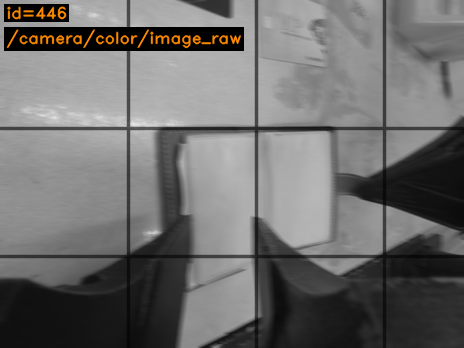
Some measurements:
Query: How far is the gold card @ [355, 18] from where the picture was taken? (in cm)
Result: 29.1 cm from the camera.
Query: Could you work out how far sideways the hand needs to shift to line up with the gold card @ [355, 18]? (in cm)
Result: Probably 13.4 cm right.
